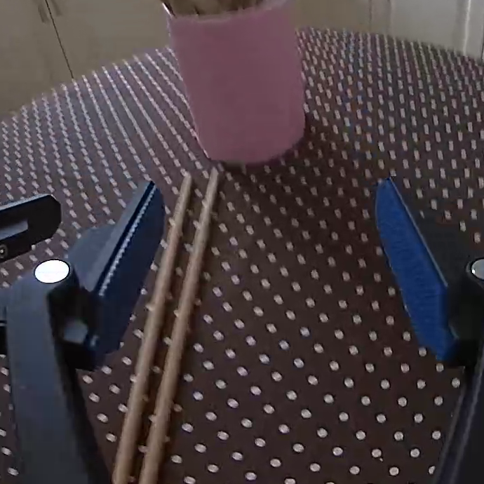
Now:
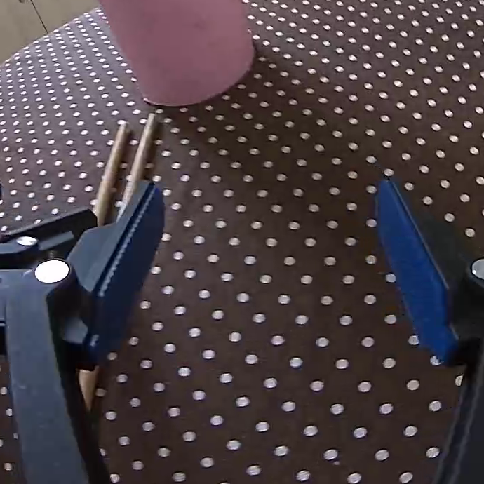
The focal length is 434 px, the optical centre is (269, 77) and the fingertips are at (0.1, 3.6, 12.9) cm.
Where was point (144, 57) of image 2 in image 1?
[213, 120]
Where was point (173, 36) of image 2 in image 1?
[247, 106]
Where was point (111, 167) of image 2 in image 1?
[178, 214]
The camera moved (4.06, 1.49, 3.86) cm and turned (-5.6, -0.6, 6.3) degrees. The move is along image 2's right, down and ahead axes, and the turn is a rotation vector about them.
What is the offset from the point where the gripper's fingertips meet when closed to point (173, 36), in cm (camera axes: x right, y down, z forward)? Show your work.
In image 1: (247, 106)
Lens distortion: small
With the camera's turn undone = (247, 106) rotated by (5.6, 0.6, -6.3) degrees = (253, 66)
Disparity in x = 253 - 173 = 80 px
Pixels from centre = 253 - 269 = -16 px
Depth = (focal length * move right - pixels from centre * move ahead) / disparity = (434 * 4.06 - (-16) * 3.86) / 80 = (1762.04 - (-61.76)) / 80 = 1823.8 / 80 = 22.8 cm
Right of the camera = (x - centre x) * depth / focal length = (173 - 269) * 22.8 / 434 = -5.0 cm
Down from the camera = (y - centre y) * depth / focal length = (36 - 77) * 22.8 / 434 = -2.2 cm
From the fingertips = (right, down, depth) - fingertips = (-5.0, -2.2, 22.8) - (0.1, 3.6, 12.9) = (-5.1, -5.8, 9.9) cm
Between the fingers? no
